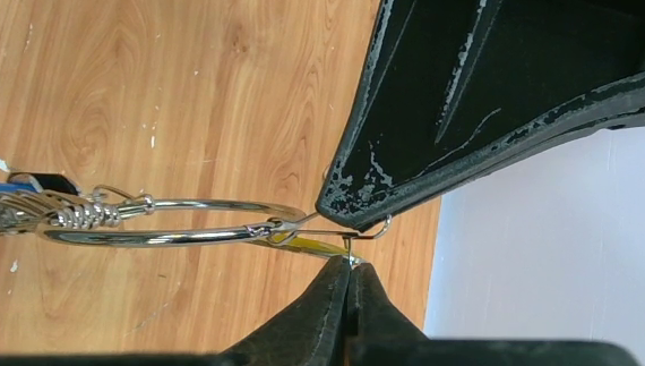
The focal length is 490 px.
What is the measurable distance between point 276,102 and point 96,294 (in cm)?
23.4

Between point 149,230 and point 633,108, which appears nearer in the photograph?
point 633,108

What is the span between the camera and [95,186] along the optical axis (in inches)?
14.02

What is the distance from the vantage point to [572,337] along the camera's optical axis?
0.616 meters

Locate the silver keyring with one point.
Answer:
(179, 237)

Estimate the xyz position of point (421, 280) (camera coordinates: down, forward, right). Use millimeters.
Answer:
(148, 723, 152)

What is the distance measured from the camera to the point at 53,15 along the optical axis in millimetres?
335

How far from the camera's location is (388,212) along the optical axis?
0.129 meters

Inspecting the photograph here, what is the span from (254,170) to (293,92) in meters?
0.095

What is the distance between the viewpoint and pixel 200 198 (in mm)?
423

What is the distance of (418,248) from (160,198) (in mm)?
425

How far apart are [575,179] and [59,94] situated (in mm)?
621

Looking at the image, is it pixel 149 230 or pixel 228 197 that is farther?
pixel 228 197

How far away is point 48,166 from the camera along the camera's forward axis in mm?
334

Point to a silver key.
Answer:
(16, 216)

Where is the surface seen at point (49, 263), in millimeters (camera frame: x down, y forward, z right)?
(53, 334, -179)

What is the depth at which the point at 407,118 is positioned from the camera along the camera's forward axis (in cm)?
12.5

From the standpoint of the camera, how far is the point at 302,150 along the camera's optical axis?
0.515 metres

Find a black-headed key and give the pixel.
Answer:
(56, 183)

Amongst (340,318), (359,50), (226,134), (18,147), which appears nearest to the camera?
(340,318)

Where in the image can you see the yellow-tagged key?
(311,239)
